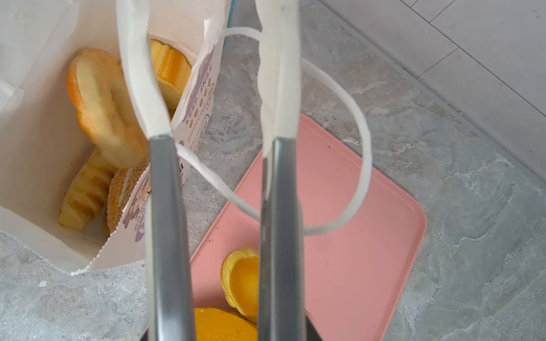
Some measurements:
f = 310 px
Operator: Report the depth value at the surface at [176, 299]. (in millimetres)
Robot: 68 mm
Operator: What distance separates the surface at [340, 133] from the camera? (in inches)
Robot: 20.2 in
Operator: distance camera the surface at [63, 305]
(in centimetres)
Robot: 34.5 cm
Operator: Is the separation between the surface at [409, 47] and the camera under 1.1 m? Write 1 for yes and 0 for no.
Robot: 1
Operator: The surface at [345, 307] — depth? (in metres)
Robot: 0.452 m
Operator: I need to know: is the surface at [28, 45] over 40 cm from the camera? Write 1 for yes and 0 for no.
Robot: 0
